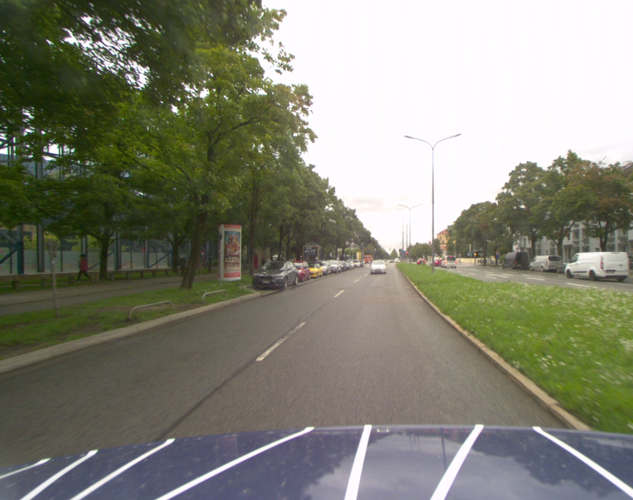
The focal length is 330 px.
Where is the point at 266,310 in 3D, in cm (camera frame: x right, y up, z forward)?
(-158, -211, 1168)

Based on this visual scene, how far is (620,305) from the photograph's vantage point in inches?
281

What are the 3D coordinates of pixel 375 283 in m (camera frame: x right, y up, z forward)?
(4.03, -2.24, 21.37)

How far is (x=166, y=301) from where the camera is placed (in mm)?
14085

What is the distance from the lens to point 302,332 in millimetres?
8053

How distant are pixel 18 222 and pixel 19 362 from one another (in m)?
21.5

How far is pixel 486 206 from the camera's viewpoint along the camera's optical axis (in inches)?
2424

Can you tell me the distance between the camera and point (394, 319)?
866cm

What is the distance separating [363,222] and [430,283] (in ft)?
180

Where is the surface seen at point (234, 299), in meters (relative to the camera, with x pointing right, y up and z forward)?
(-3.16, -2.03, 14.02)

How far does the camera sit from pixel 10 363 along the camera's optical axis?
6.26 m

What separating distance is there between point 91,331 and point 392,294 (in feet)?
34.3

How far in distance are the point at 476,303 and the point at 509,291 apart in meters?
3.80

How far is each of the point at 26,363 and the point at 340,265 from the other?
34.2m

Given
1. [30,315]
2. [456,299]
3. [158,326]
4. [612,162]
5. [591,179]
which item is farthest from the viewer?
[612,162]

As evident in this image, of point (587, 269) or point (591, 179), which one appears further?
point (591, 179)

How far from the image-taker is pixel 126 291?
17.7 meters

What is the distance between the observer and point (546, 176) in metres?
36.0

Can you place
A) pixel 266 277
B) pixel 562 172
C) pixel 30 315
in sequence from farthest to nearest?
1. pixel 562 172
2. pixel 266 277
3. pixel 30 315

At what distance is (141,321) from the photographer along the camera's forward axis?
9.51 m

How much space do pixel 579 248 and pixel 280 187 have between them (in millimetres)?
48451

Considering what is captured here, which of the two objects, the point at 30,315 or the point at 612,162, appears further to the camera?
the point at 612,162

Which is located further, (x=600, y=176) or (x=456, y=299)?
(x=600, y=176)
